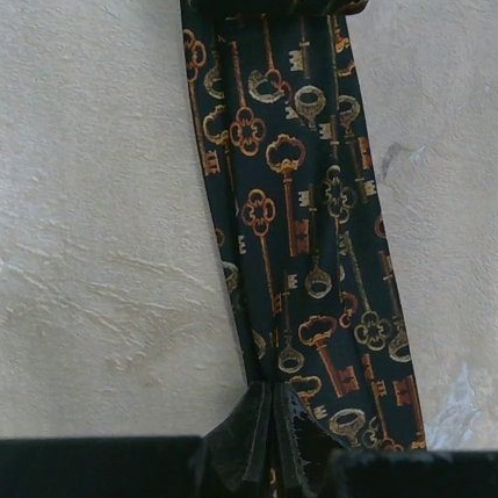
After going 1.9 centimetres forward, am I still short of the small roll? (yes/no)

yes

